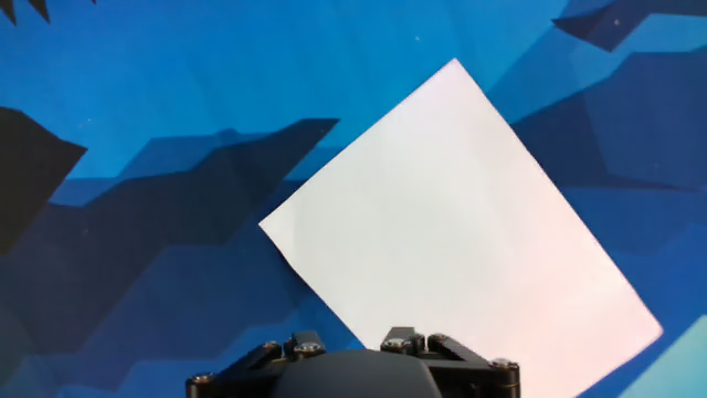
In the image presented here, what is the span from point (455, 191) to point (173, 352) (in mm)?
280

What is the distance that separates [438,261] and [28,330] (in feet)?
1.194

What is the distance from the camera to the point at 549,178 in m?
0.405

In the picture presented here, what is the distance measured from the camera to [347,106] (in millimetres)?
400

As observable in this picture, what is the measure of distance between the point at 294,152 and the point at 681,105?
1.010 ft

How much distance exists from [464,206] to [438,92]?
9.4 cm

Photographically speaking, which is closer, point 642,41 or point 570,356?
point 642,41

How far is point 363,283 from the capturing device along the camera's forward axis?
42.3 centimetres

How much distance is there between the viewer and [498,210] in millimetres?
410

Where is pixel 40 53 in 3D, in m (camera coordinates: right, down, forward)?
(-0.255, -0.123, 0.401)

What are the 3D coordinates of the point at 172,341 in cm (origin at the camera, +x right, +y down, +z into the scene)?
(-16.1, 11.8, 43.7)

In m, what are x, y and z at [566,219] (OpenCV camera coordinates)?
(0.170, 0.011, 0.409)

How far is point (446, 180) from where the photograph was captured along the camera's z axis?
16.02 inches

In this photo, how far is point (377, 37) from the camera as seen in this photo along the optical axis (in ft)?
1.280

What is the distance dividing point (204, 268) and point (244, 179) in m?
0.084

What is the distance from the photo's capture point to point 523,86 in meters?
0.393

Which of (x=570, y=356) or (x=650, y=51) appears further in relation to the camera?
(x=570, y=356)

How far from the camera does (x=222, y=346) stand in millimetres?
436

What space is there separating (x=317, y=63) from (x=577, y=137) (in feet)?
0.704

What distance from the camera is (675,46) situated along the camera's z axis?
0.385 metres
